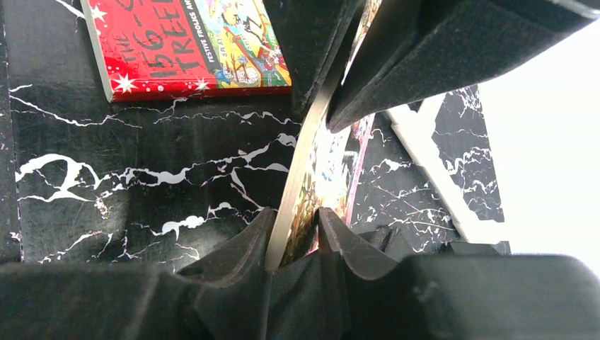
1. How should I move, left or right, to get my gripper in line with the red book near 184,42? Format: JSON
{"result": "left"}
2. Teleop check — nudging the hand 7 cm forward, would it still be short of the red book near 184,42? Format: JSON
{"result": true}
